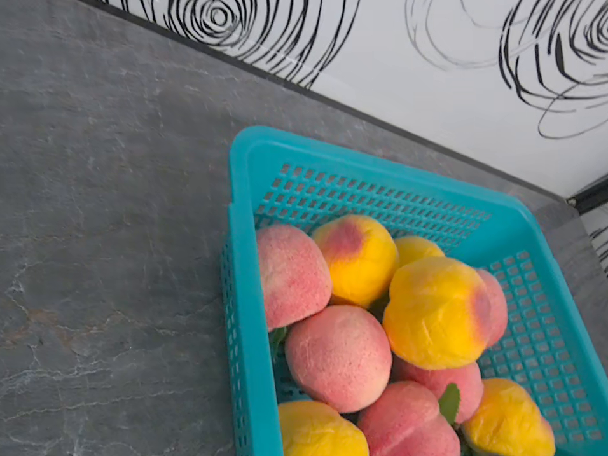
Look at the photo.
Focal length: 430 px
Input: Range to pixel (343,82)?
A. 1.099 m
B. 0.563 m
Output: B
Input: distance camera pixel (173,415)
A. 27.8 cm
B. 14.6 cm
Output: A
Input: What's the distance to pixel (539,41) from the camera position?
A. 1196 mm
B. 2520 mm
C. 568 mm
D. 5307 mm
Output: C
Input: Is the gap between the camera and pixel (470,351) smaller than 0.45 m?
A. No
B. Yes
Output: B
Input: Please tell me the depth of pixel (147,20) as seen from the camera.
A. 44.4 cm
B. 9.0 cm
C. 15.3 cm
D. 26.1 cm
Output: A
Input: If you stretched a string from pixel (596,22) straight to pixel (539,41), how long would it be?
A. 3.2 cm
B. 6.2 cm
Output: B
